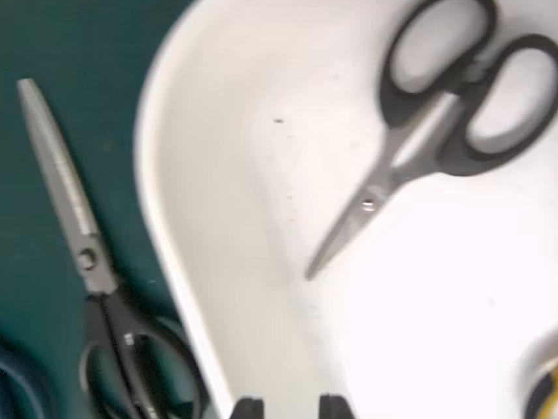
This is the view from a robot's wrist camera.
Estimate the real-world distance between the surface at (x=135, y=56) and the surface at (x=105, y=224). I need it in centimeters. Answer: about 7.4 centimeters
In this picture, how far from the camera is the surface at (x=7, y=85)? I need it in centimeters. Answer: about 20.5 centimeters
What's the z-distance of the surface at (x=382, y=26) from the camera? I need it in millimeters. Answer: about 157 millimeters
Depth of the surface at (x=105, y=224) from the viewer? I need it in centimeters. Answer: about 20.7 centimeters
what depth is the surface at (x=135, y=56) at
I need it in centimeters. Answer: about 18.6 centimeters
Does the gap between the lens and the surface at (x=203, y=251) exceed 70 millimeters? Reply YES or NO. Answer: YES
